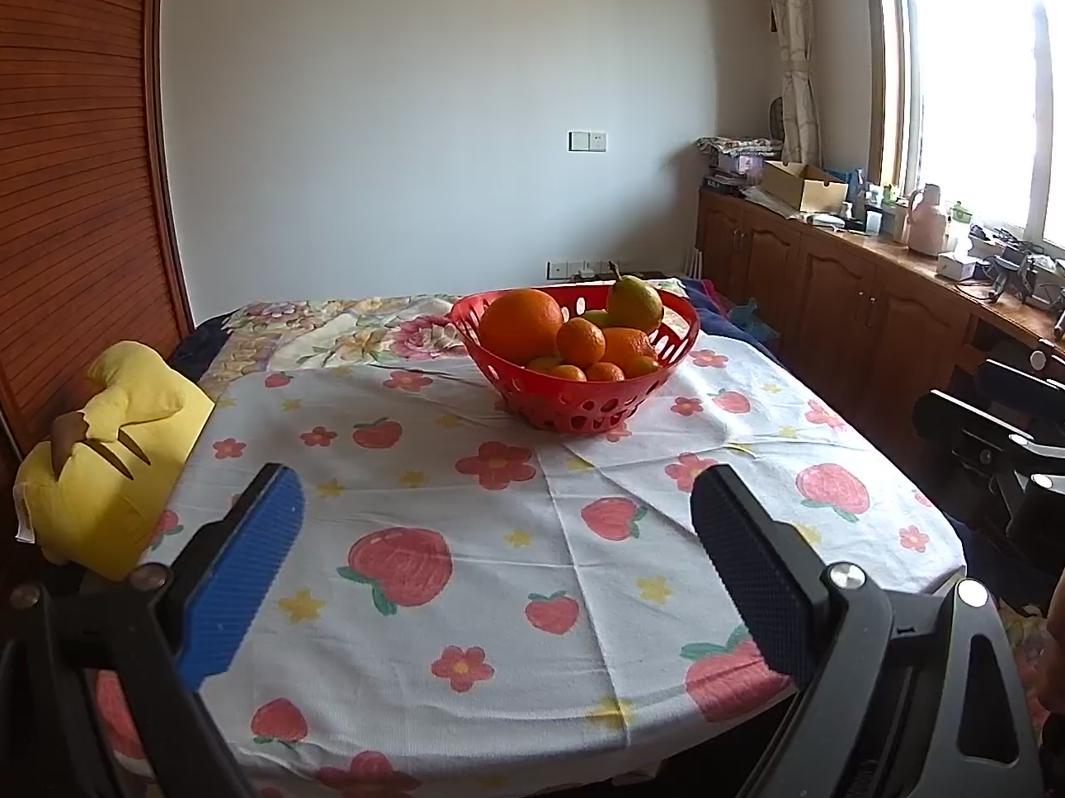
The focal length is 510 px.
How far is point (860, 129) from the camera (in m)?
1.557
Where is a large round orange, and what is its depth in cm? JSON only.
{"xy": [519, 326], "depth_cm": 48.5}
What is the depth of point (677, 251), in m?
2.399
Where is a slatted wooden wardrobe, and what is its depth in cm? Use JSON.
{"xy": [70, 237], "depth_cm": 68.4}
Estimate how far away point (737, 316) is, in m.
1.858
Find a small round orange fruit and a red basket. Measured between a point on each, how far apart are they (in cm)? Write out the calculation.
Small round orange fruit: pixel (578, 341), depth ≈ 45.1 cm
Red basket: pixel (555, 405), depth ≈ 42.5 cm
Difference in the image plane ≈ 5.8 cm
Depth difference = 45.1 − 42.5 = 2.6 cm
Total distance = √(difference in the image plane² + depth difference²) = √(5.8² + 2.6²) = 6.4 cm
